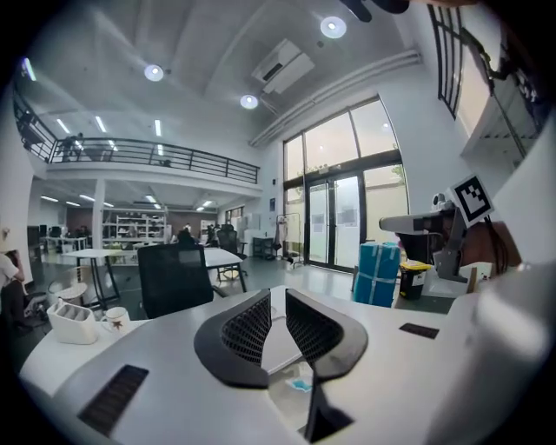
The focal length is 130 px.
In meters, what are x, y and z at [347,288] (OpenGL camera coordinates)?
(1.290, -1.189, -2.060)

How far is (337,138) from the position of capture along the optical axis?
9.828 feet

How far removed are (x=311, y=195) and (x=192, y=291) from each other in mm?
3551

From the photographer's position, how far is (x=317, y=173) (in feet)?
11.043

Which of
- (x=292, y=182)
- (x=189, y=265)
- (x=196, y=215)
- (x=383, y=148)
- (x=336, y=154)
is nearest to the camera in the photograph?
(x=189, y=265)

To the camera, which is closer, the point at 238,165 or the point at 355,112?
the point at 355,112

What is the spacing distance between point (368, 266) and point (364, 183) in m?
2.016

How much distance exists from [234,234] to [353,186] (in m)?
3.078

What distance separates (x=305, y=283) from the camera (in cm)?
243.3

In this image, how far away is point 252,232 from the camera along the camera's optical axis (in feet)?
15.826

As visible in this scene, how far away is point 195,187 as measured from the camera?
11.760ft

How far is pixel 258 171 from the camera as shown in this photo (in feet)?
16.988

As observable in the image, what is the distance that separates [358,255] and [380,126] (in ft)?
10.235

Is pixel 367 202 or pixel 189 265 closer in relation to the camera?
pixel 189 265

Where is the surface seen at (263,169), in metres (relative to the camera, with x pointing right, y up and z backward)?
(-0.496, 2.190, -4.970)

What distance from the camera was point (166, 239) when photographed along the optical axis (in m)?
3.100

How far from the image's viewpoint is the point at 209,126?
3771 mm
